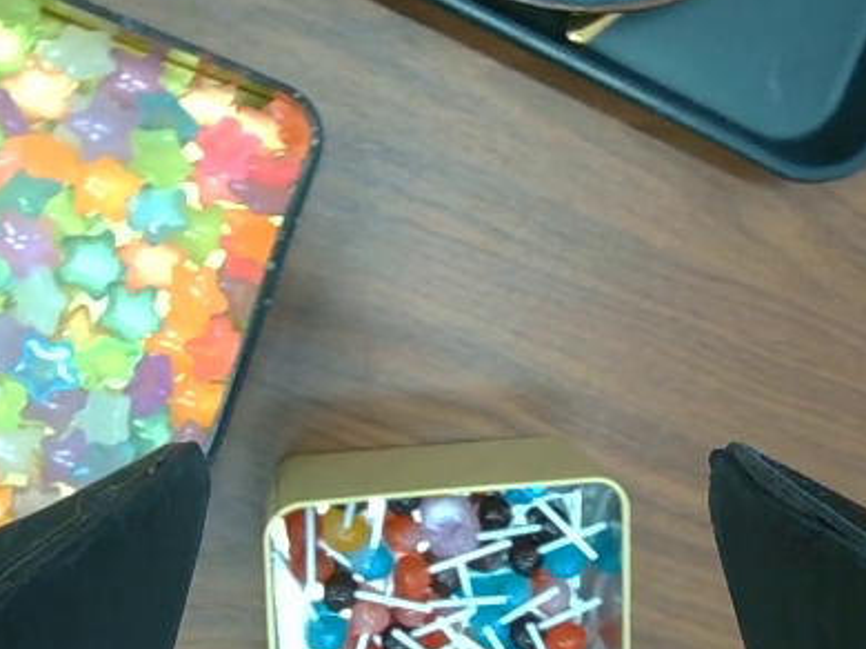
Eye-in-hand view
- How far would my fingertips travel in a straight line to get to the black tray seen at (796, 65)? Roughly is fine.
- 24 centimetres
